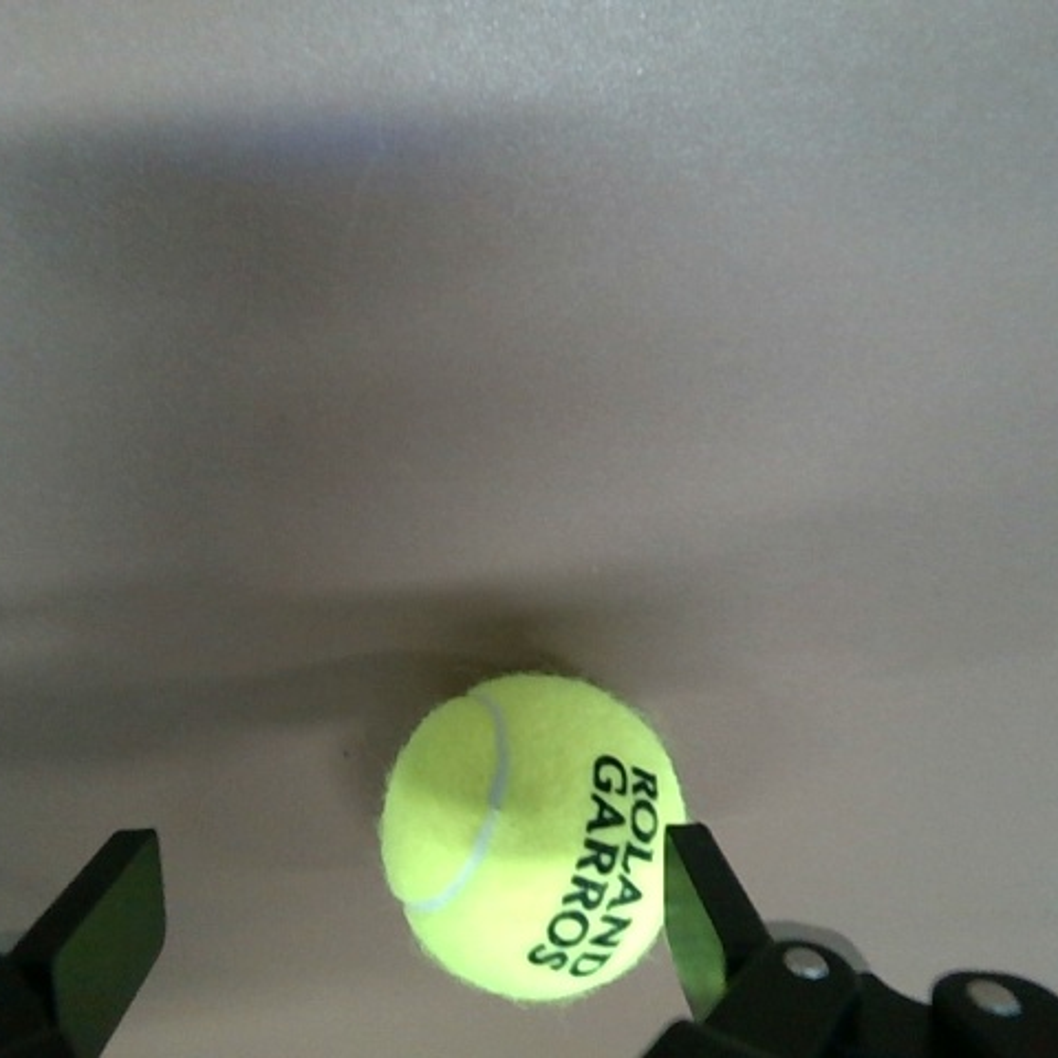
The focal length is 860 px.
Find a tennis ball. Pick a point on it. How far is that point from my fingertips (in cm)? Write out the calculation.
Where the fingertips would meet: at (414, 843), depth ~ 16.4 cm
Tennis ball: at (532, 805), depth ~ 16.5 cm
Ahead = object depth - fingertip depth = 16.5 - 16.4 = 0.1 cm
Right of the fingertips ~ 2.3 cm
Down from the fingertips ~ -0.7 cm
Distance = sqrt(ahead**2 + right**2 + down**2) = sqrt(0.1**2 + 2.3**2 + (-0.7)**2) = 2.4 cm
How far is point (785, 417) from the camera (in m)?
0.19
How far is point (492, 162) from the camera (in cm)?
16.2
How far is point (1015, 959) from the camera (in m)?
0.27
